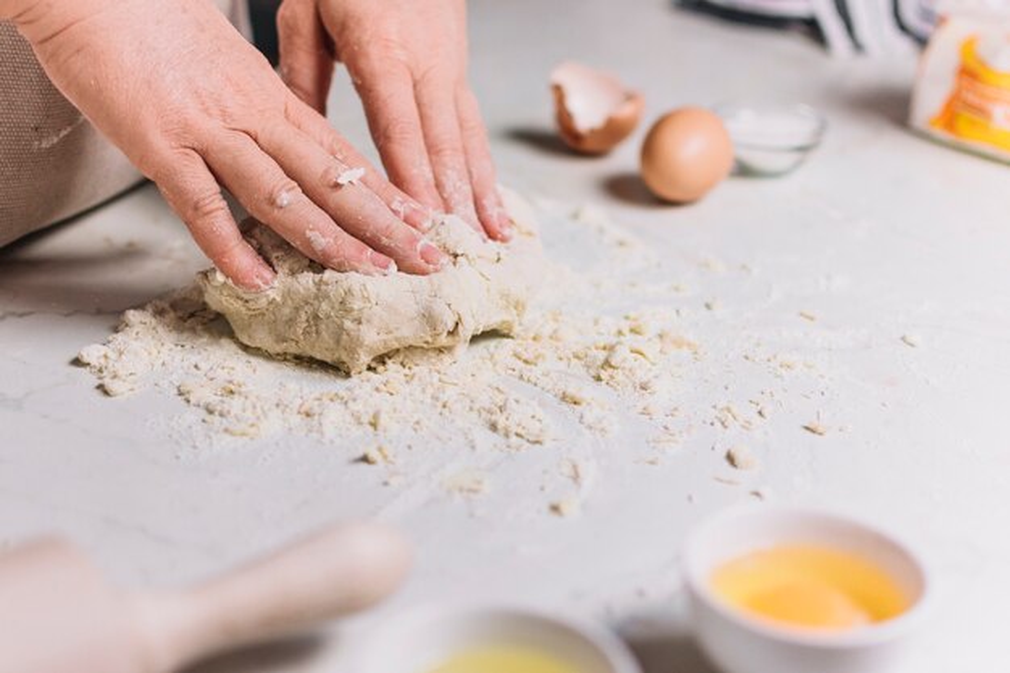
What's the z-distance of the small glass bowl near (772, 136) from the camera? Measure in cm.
Close to 99.8 centimeters.
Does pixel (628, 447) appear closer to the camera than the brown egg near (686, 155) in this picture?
yep
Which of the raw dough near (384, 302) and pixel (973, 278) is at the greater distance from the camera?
Pixel (973, 278) is the more distant one.
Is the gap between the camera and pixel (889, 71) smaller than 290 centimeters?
yep
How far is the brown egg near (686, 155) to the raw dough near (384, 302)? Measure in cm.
Best guess: 23.1 centimeters.
